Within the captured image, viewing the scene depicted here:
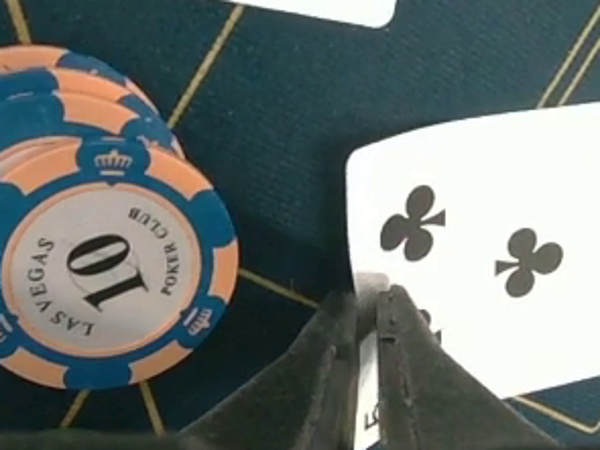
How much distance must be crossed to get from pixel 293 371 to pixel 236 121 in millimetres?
47

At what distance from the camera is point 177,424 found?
14.8cm

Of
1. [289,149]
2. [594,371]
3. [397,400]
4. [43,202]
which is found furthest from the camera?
[594,371]

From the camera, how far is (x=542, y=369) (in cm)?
16.9

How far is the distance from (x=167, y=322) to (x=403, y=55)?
0.195ft

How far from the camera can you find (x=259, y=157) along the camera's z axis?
13.5cm

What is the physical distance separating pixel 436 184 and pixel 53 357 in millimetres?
71

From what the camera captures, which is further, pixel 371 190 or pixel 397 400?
pixel 371 190

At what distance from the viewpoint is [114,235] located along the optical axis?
118 millimetres

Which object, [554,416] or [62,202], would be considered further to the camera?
[554,416]

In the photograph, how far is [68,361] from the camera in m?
0.123

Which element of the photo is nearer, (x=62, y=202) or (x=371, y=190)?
(x=62, y=202)

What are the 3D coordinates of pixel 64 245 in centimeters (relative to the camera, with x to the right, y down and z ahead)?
(-3.3, 0.3, 11.6)

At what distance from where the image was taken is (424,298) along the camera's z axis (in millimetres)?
153

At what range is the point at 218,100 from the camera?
0.130 m

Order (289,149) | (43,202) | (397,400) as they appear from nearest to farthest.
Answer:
(397,400)
(43,202)
(289,149)

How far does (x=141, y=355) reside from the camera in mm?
127

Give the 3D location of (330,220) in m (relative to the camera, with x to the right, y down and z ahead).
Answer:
(0.006, -0.001, 0.143)

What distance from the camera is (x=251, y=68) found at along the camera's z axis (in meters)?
0.130

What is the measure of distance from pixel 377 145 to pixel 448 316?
0.129ft

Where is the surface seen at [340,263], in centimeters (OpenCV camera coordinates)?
(0.8, 0.7, 14.7)

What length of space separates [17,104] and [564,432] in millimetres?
137
